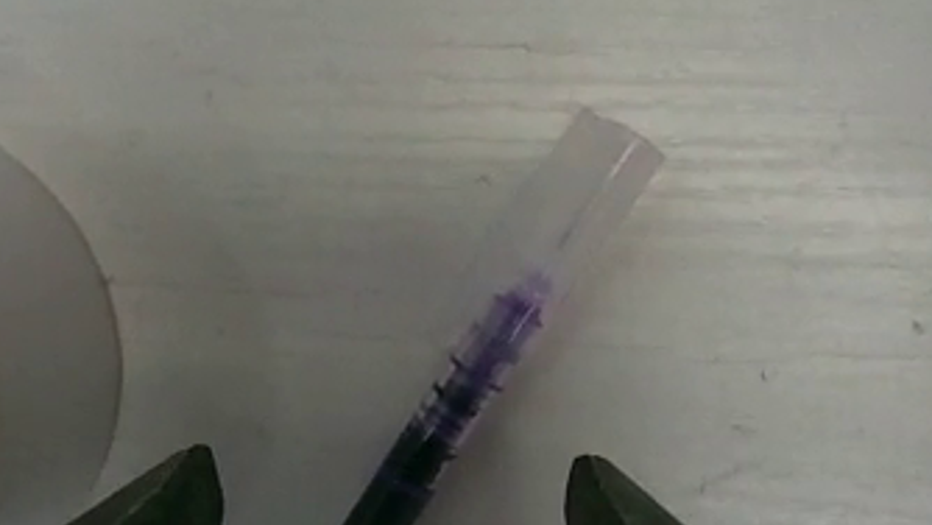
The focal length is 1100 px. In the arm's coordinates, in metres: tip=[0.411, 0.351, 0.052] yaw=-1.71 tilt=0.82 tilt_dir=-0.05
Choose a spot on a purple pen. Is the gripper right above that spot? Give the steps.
Purple pen: at (411, 487)
Where the gripper would land: (410, 458)
Error right in the image ≈ 0.000 m
Error up in the image ≈ -0.004 m
Image right, in the arm's axes = (cos(yaw), sin(yaw)) = (cos(-1.71), sin(-1.71)) = (-0.139, -0.990)
Image up, in the arm's axes = (-sin(yaw), cos(yaw)) = (0.990, -0.139)
Move = error right × image right + error up × image up = 0.000 × (-0.139, -0.990) + (-0.004) × (0.990, -0.139) = (-0.004, 0.001) m
Target = tip + move = (0.411, 0.351) + (-0.004, 0.001) = (0.407, 0.352) m
Length of the move = √((-0.004)² + 0.001²) = 0.004 m
Lined up (within 0.02 m)? 0.004 < 0.02, so yes
